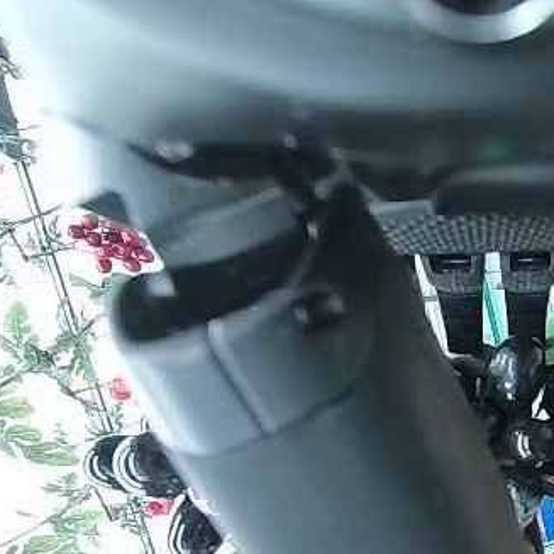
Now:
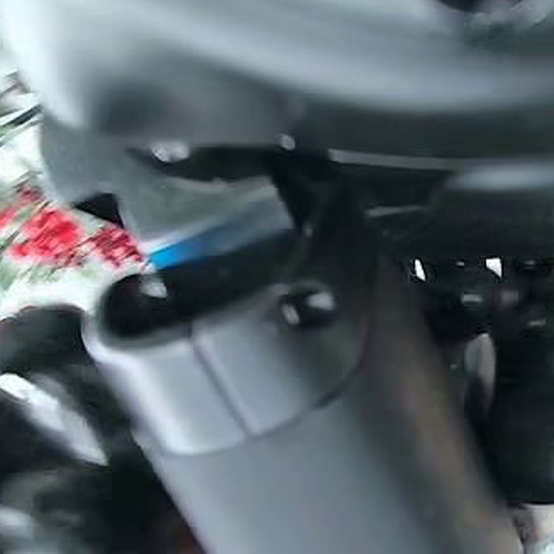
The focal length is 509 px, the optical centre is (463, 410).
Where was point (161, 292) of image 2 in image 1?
on the gripper
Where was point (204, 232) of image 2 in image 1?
moved
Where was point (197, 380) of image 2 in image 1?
moved
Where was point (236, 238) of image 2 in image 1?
moved
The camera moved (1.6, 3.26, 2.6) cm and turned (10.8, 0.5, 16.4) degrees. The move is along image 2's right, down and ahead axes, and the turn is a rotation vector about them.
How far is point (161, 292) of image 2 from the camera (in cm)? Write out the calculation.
Same point in image 1: it moves with the camera, so can't triangulate
Estimated depth ~ 5.7 cm
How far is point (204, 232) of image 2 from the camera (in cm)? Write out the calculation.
Same point in image 1: it moved, so can't triangulate
Estimated depth ~ 5.3 cm
